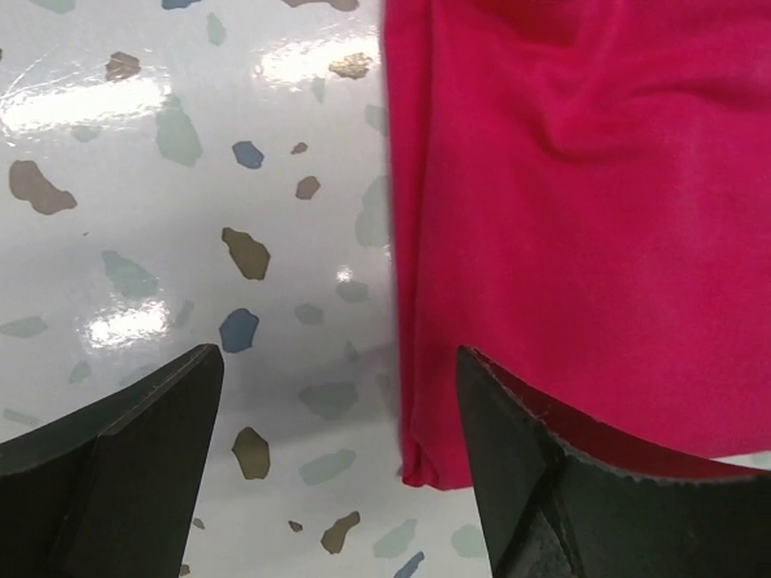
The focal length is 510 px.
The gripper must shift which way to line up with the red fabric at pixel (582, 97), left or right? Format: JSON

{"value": "right"}

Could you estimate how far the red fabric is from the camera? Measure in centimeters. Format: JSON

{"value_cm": 15.9}

